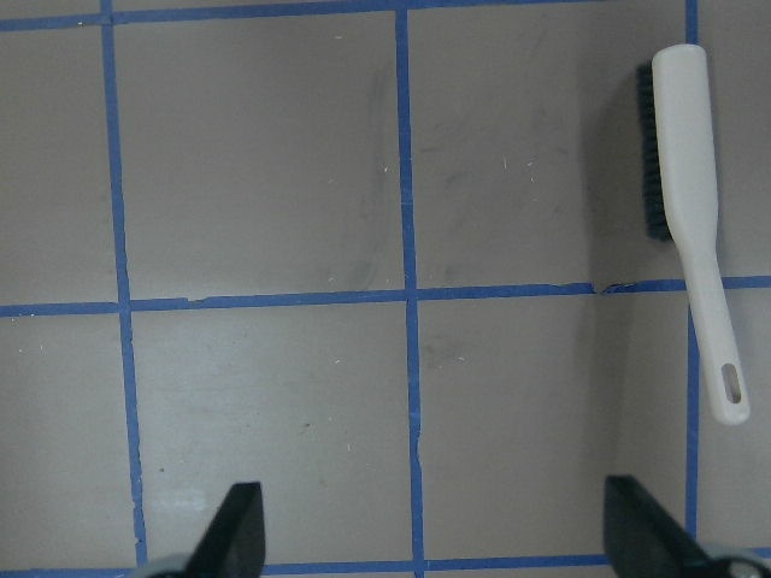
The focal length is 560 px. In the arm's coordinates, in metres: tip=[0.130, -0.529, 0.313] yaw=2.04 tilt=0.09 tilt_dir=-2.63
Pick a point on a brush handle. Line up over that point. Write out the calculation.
Brush handle: at (721, 366)
Spot straight below the gripper: (407, 353)
Error right in the image ≈ 0.220 m
Error up in the image ≈ -0.004 m
Image right, in the arm's axes = (cos(yaw), sin(yaw)) = (cos(2.04), sin(2.04)) = (-0.452, 0.892)
Image up, in the arm's axes = (-sin(yaw), cos(yaw)) = (-0.892, -0.452)
Move = error right · image right + error up · image up = 0.220 · (-0.452, 0.892) + (-0.004) · (-0.892, -0.452) = (-0.096, 0.198) m
New position = tip + move = (0.130, -0.529) + (-0.096, 0.198) = (0.034, -0.331) m
Length of the move = √((-0.096)² + 0.198²) = 0.220 m
Lined up before the move (within 0.02 m)? 0.220 ≥ 0.02, so no
